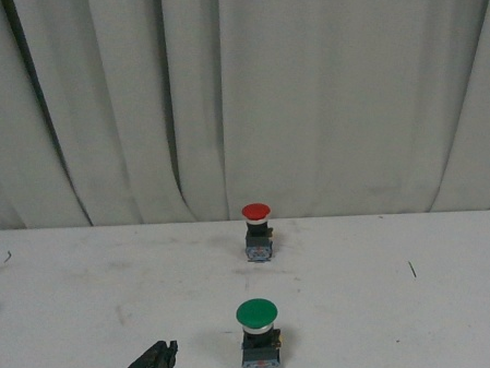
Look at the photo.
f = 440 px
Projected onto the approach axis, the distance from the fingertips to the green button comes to 9.3 inches.
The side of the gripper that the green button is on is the left.
